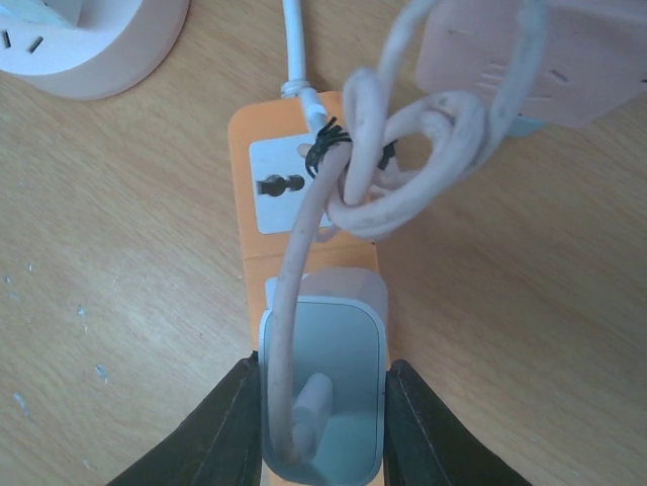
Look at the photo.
The distance from the camera to point (267, 254) is 14.3 centimeters.
The distance separating point (569, 74) and point (526, 151) is roughly 6.3 centimeters.
The distance between the lens and point (73, 47) is 15.5 centimeters.
